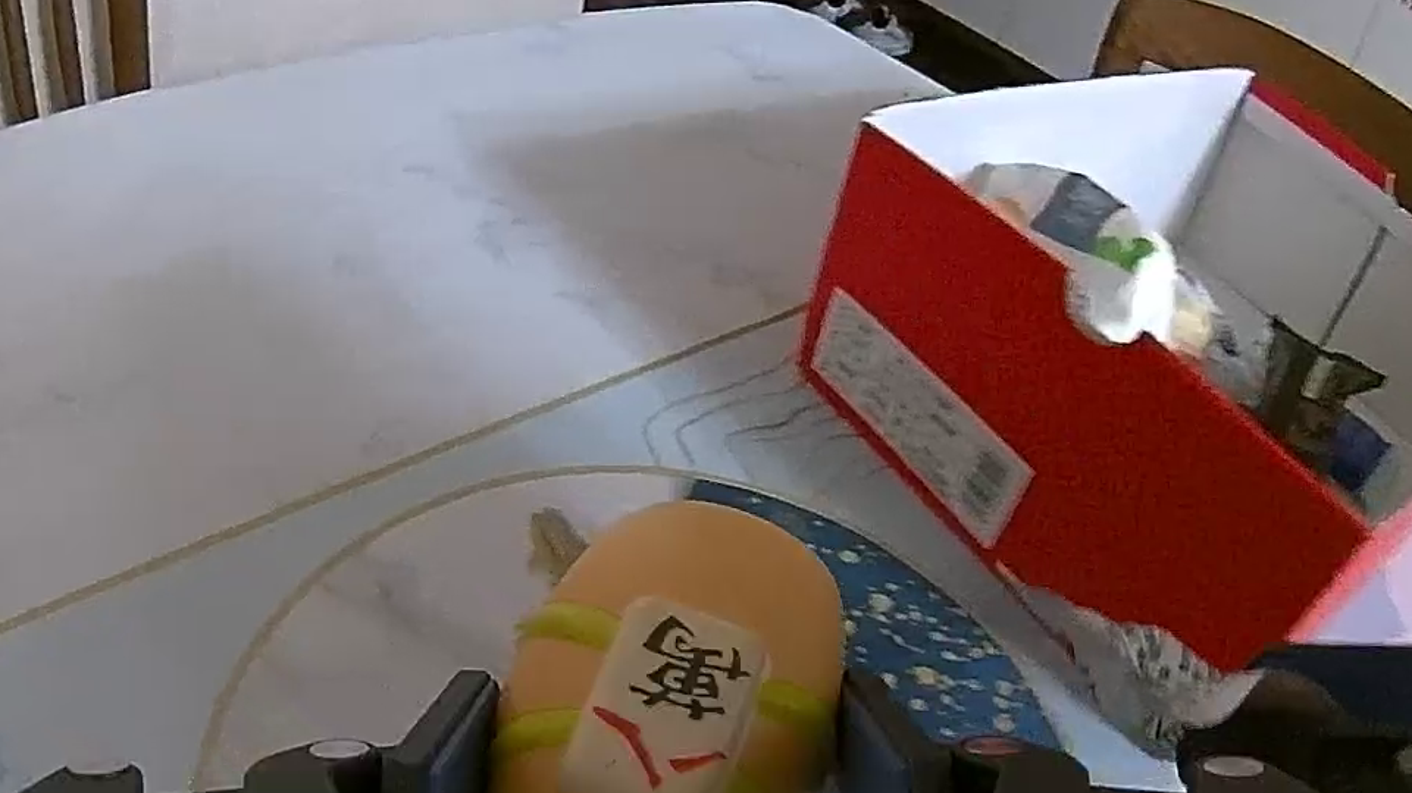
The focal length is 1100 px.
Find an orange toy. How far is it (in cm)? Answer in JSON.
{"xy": [672, 690], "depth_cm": 12.8}
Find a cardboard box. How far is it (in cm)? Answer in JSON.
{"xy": [1088, 466], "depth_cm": 30.8}
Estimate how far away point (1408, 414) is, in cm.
45.0
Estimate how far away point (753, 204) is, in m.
0.501
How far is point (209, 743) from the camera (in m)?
0.268
